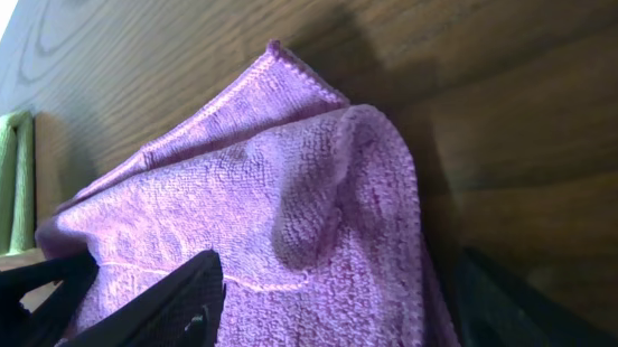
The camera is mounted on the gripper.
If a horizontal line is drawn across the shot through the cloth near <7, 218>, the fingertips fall below it.
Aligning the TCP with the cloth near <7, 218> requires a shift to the left.
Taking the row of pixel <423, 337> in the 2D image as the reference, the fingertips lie above it.
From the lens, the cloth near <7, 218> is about 36.4 cm away.
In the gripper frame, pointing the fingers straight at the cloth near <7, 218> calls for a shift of 33.2 cm to the left and 14.9 cm down.
